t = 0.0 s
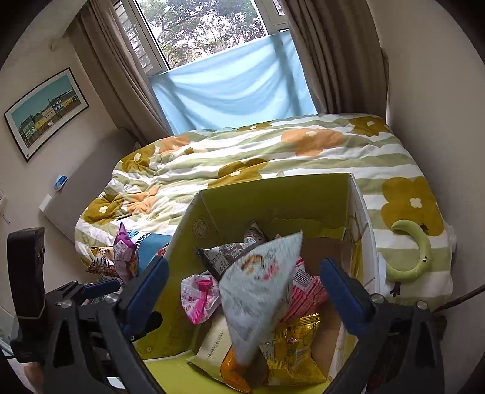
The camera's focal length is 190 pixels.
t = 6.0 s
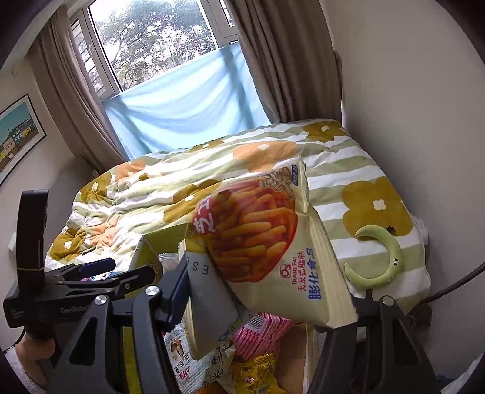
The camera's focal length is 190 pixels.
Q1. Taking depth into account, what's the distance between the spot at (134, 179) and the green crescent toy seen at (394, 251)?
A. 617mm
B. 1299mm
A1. B. 1299mm

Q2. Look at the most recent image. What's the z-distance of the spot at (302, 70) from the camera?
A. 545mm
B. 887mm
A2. B. 887mm

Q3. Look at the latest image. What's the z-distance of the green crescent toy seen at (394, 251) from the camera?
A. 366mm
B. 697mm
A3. A. 366mm

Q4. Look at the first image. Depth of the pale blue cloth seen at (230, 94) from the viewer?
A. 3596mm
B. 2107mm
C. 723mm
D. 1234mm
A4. D. 1234mm

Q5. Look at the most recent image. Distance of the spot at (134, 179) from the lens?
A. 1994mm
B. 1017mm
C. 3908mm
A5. B. 1017mm

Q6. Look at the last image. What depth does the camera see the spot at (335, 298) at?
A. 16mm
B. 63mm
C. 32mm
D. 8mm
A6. B. 63mm

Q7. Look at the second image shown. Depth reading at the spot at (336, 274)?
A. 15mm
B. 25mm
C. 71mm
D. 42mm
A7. C. 71mm

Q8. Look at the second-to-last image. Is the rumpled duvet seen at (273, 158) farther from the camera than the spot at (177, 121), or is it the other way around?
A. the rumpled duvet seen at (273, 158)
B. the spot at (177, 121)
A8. B. the spot at (177, 121)

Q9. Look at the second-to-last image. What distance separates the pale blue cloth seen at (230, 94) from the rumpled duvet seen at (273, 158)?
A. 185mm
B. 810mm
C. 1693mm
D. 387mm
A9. B. 810mm

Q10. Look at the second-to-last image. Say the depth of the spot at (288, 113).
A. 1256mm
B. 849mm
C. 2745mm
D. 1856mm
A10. A. 1256mm

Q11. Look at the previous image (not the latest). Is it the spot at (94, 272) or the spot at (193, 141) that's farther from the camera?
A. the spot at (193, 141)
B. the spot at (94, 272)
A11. A. the spot at (193, 141)

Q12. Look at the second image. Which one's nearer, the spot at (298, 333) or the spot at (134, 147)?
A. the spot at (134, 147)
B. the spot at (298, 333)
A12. B. the spot at (298, 333)

